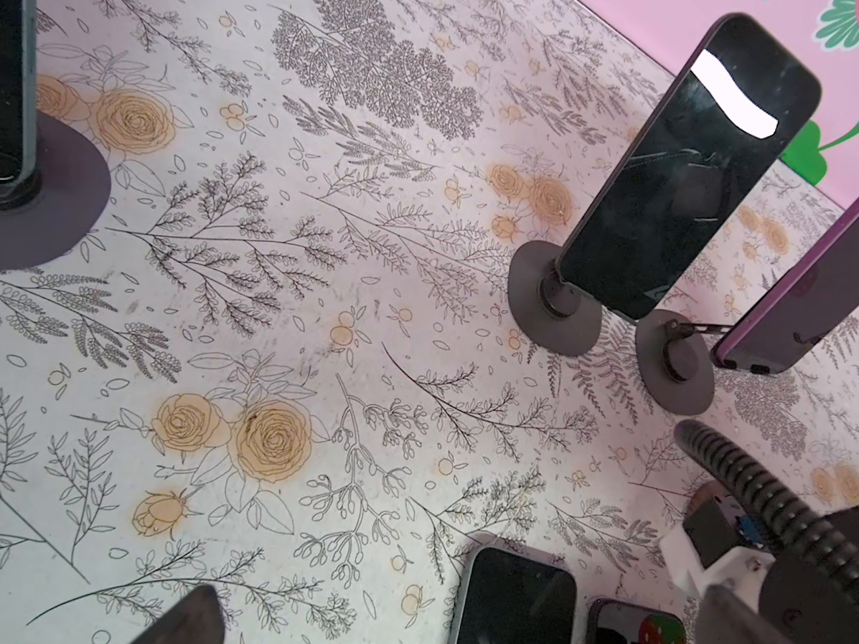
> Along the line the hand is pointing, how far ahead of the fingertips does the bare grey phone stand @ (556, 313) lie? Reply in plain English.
Approx. 25.7 centimetres.
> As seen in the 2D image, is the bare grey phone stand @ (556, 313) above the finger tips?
Yes.
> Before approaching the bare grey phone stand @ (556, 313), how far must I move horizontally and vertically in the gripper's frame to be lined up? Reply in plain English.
In the tool frame, pointing the fingers straight at the bare grey phone stand @ (556, 313) calls for a shift of 7.1 centimetres to the right and 5.6 centimetres down.
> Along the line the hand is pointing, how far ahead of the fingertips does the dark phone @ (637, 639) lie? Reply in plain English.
Approx. 12.3 centimetres.
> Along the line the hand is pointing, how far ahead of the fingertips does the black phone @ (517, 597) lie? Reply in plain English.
Approx. 11.8 centimetres.
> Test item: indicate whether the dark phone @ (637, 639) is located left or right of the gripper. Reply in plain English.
Right, judging by the image.
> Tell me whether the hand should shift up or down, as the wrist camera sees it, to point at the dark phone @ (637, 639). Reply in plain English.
Shift down, then it points at the dark phone @ (637, 639).
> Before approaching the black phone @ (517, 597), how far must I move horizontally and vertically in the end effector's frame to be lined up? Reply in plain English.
To center the black phone @ (517, 597) on the tool axis, the gripper moves 3.3 centimetres to the right and 15.5 centimetres down.
